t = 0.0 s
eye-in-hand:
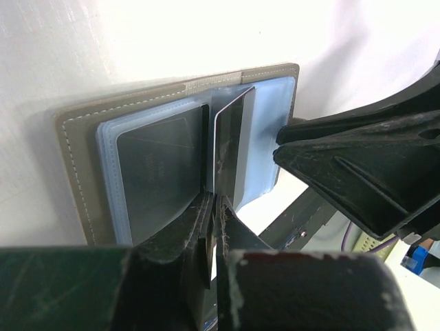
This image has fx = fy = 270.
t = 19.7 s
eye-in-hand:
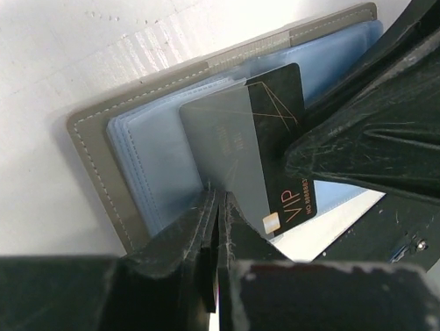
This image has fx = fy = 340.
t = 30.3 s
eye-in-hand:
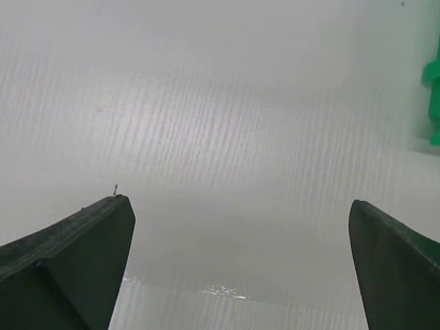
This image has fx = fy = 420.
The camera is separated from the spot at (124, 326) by 286 mm.
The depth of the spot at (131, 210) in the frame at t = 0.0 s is 127 mm.
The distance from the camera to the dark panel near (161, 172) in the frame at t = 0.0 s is 130 mm.
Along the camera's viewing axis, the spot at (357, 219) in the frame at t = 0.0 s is 161 mm out.
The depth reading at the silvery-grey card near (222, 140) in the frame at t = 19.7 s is 144 mm.
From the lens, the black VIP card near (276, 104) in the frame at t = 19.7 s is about 146 mm away.
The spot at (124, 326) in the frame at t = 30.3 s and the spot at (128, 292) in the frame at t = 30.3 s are 23 mm apart.
